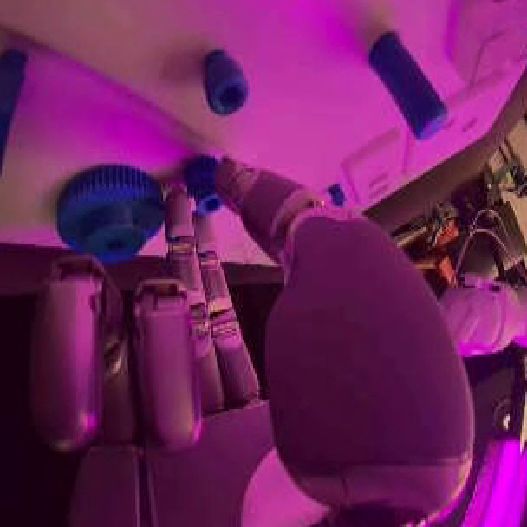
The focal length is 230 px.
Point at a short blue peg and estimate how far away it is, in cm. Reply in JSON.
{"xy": [222, 80], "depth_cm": 6.1}
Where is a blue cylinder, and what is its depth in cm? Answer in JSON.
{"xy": [409, 82], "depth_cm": 6.9}
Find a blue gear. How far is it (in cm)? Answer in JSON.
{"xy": [110, 210], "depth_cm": 9.9}
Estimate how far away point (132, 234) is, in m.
0.114
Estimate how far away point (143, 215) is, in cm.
11.5
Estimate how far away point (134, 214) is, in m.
0.109
